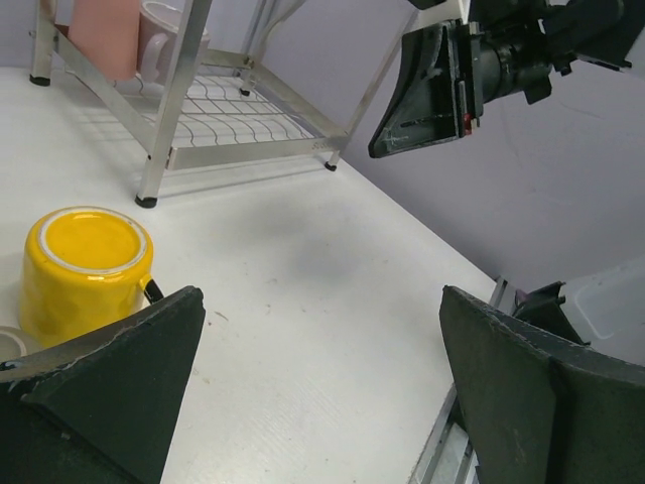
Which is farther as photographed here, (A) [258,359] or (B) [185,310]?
(A) [258,359]

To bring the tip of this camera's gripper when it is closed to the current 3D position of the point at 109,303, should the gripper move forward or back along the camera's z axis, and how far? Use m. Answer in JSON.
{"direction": "forward", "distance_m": 0.131}

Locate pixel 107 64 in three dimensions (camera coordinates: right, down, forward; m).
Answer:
(-0.279, -0.235, 0.505)

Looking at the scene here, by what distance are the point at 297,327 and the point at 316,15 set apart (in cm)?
65.6

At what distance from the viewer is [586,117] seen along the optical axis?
2.034 feet

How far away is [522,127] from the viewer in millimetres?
671

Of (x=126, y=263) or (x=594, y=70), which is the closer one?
(x=126, y=263)

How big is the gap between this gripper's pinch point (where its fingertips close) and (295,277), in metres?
0.339

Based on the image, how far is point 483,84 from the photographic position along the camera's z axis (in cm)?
36.3

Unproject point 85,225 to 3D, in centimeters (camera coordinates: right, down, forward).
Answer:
(-17.8, -1.5, 29.3)

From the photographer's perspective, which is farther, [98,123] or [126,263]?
[98,123]

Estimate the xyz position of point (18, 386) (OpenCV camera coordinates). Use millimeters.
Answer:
(-46, 21, 59)

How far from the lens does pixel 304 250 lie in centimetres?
53.6

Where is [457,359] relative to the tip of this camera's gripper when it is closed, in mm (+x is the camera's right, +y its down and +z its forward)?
(44, 19, -20)

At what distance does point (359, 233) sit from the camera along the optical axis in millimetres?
633

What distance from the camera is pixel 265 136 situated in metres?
0.730

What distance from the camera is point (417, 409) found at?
1.382 ft

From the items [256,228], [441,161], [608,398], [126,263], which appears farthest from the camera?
[441,161]

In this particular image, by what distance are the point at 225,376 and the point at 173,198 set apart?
247mm

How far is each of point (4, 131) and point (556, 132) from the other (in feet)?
2.548

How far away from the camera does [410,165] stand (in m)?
0.794

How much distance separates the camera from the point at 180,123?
2.059 ft

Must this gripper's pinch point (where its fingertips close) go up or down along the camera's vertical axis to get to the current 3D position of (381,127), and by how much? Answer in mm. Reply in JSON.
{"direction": "up", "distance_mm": 126}

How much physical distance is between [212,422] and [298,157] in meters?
0.517

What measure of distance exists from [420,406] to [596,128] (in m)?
0.522

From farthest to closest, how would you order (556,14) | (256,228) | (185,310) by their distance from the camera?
(256,228)
(556,14)
(185,310)

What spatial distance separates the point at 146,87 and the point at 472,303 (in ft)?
2.053
